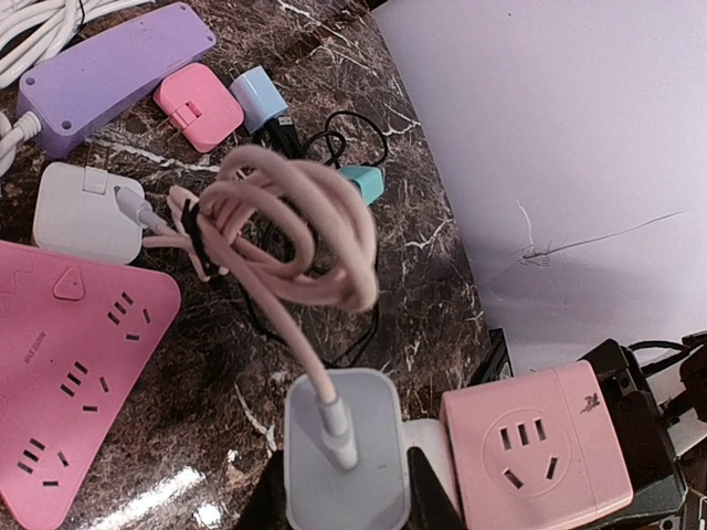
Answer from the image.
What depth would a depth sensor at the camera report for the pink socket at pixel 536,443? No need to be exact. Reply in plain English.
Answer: 11cm.
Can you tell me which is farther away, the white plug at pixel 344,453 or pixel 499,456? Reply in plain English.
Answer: Pixel 499,456, by depth.
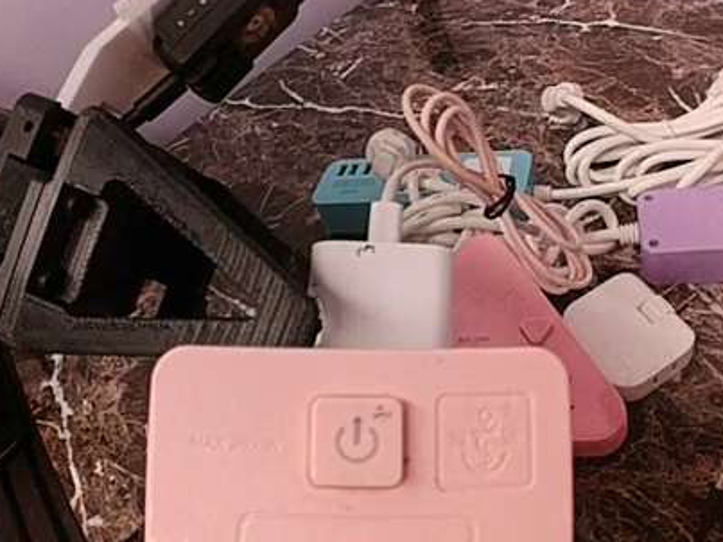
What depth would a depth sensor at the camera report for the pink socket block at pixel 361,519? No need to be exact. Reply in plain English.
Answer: 8cm.
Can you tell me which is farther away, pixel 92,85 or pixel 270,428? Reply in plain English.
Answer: Pixel 92,85, by depth.
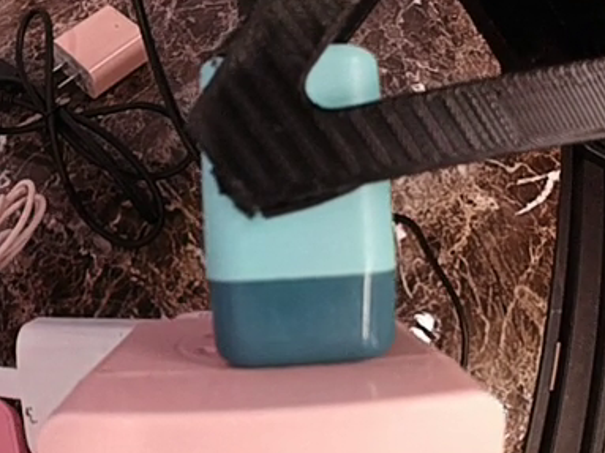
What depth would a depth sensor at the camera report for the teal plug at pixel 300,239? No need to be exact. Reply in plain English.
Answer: 7cm.
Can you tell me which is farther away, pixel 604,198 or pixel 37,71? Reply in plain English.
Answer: Pixel 604,198, by depth.
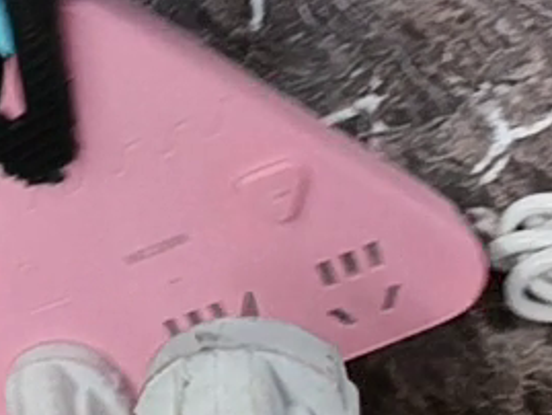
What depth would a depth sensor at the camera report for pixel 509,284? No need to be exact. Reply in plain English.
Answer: 23cm.
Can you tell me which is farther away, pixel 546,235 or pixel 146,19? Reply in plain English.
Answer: Pixel 546,235, by depth.
